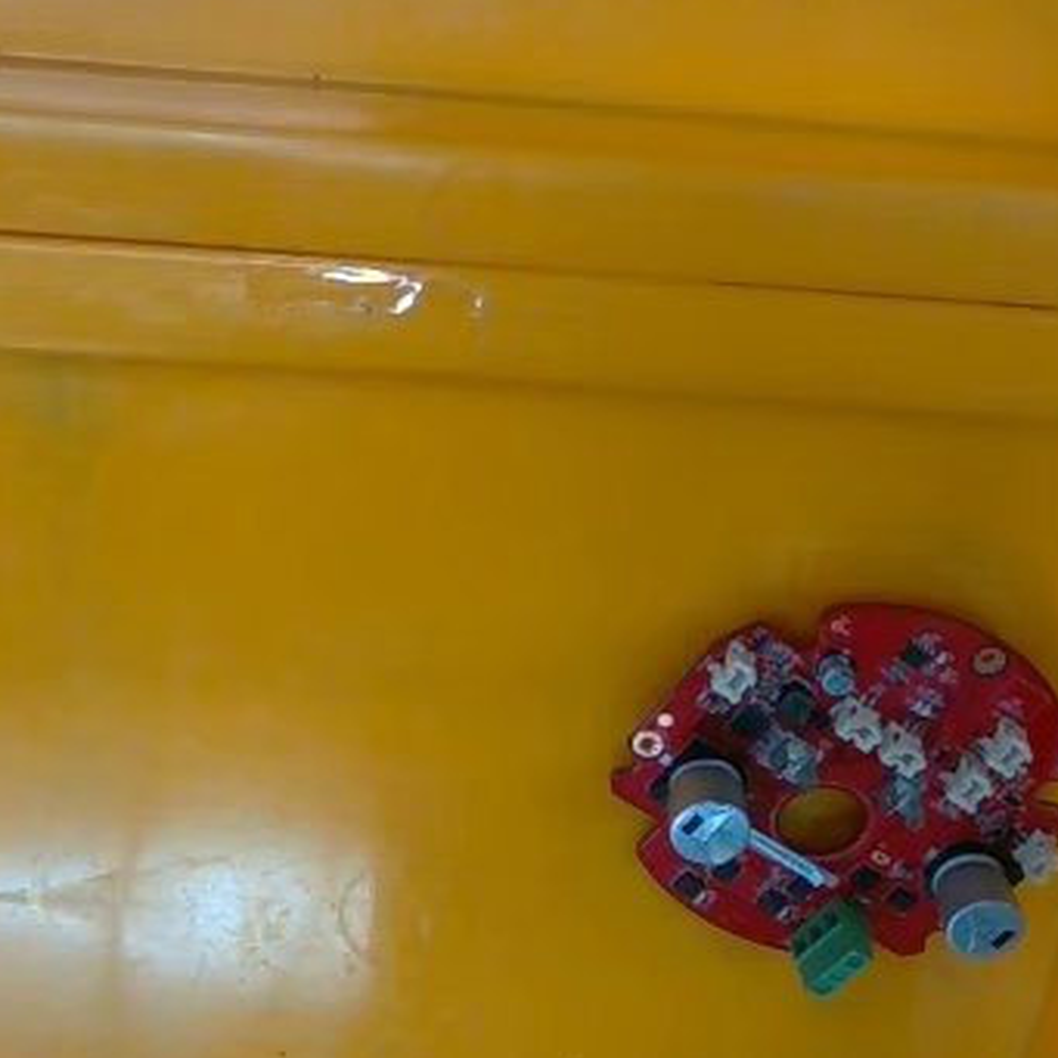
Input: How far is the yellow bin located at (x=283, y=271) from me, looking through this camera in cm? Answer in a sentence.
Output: It's about 15.7 cm away.
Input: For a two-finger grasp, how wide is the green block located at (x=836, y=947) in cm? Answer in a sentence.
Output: That'd be about 1.9 cm.
